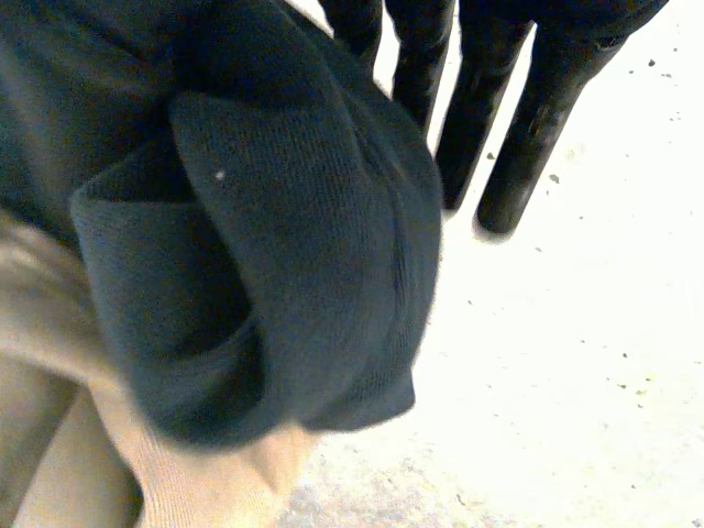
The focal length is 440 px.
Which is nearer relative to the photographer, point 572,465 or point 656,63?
point 656,63

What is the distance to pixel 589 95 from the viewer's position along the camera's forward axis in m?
0.45

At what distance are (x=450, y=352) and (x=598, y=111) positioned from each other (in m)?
0.32

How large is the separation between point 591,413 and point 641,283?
170mm

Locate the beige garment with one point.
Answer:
(65,462)

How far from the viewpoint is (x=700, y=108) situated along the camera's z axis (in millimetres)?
440

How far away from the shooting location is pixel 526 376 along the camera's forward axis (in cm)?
52.8

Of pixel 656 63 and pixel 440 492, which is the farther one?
pixel 440 492

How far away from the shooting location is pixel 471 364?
0.53 metres

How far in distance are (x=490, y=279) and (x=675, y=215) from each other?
0.21 m

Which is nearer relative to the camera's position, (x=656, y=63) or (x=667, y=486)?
(x=656, y=63)

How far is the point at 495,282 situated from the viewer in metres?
0.51

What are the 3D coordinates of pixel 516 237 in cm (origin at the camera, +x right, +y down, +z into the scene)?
(19.2, -2.7, 49.4)

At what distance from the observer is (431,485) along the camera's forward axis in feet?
1.90

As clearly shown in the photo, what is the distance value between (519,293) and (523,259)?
1.61 inches

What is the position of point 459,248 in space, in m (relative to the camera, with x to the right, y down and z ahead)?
(0.129, -0.014, 0.506)

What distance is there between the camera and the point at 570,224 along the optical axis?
48.3 centimetres

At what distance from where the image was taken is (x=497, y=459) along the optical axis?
557 millimetres
